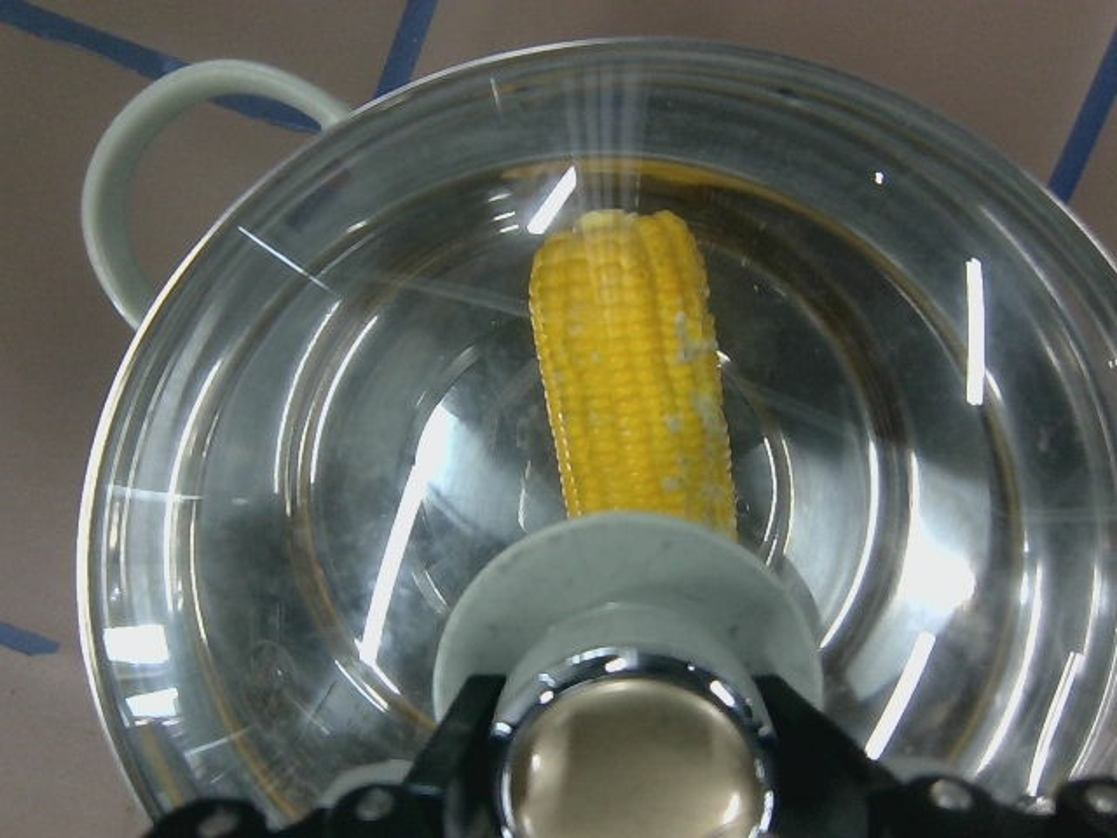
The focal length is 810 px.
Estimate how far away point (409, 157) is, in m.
0.175
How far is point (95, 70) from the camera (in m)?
0.296
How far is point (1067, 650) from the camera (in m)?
0.198
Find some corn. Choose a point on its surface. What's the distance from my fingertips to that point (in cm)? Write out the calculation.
Where the fingertips would meet: pixel (621, 711), depth ≈ 16.0 cm
Corn: pixel (632, 384), depth ≈ 21.9 cm
Forward = object depth - fingertip depth = 21.9 - 16.0 = 5.9 cm
Right of the fingertips ≈ 0.7 cm
Down from the fingertips ≈ -6.7 cm
Straight-line distance = √(forward² + right² + down²) = √(5.9² + 0.7² + (-6.7)²) = 9.0 cm
